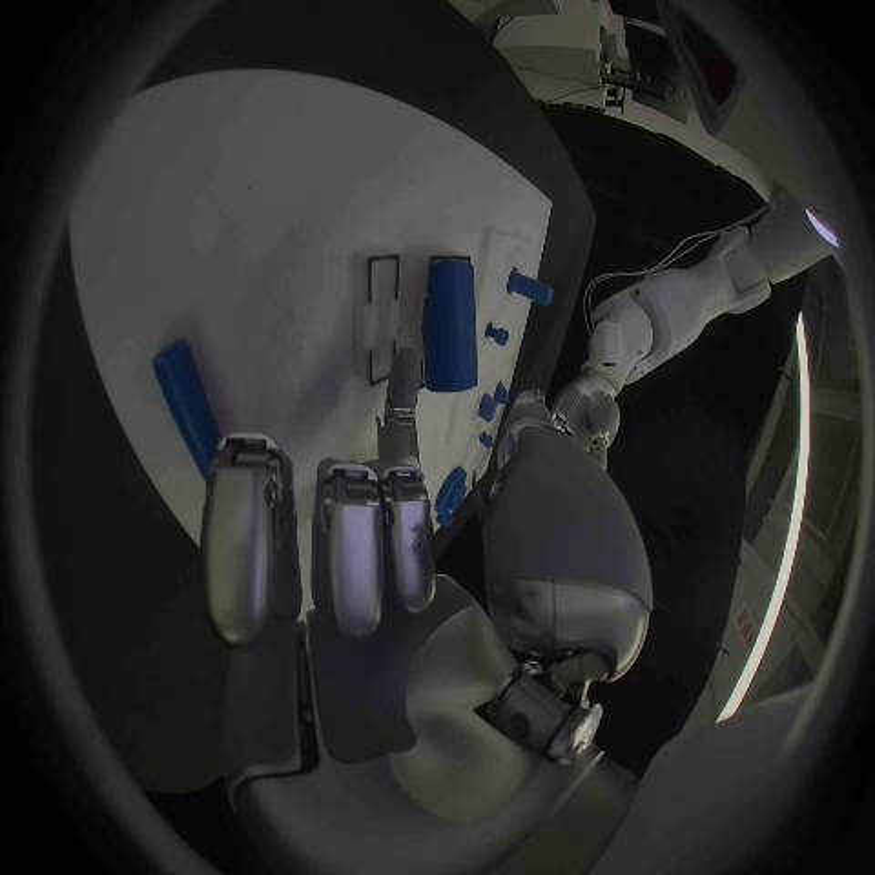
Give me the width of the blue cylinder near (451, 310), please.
2.9 cm

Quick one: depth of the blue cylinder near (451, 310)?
12.8 cm

